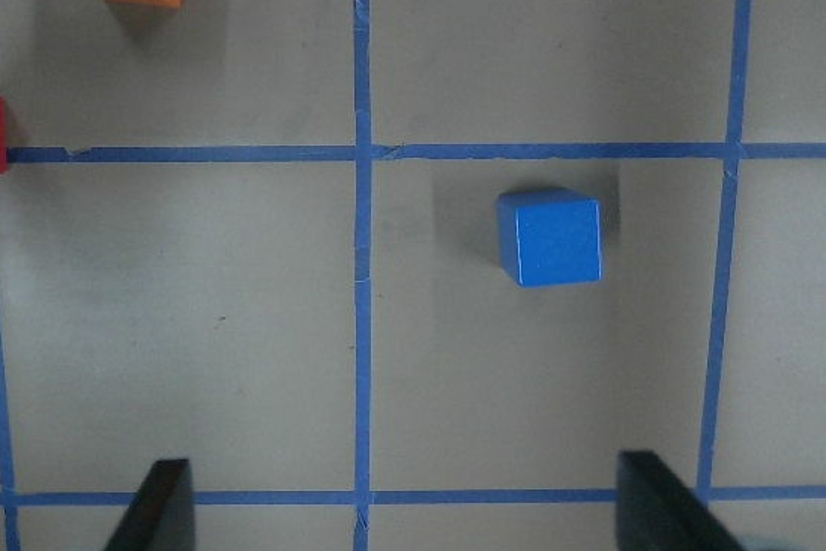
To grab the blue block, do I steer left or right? right
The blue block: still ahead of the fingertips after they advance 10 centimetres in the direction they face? yes
